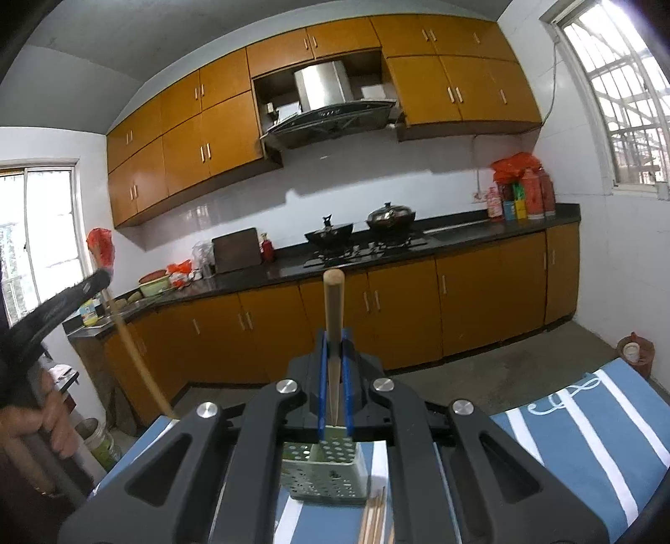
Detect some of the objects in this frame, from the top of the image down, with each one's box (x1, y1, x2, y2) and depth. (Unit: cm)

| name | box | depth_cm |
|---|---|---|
| stainless steel range hood | [261, 61, 396, 150] | 127.7 |
| red plastic bag | [490, 152, 542, 183] | 146.6 |
| red bottle | [521, 168, 545, 220] | 129.9 |
| red bottle | [537, 168, 556, 217] | 129.6 |
| black wok with lid | [366, 202, 416, 234] | 148.3 |
| black wok with lid | [304, 214, 353, 250] | 151.9 |
| dark cutting board | [212, 228, 262, 273] | 195.8 |
| black gas stove | [303, 232, 428, 268] | 150.6 |
| red bottle | [261, 233, 275, 262] | 191.6 |
| red plastic bag | [167, 259, 192, 275] | 200.0 |

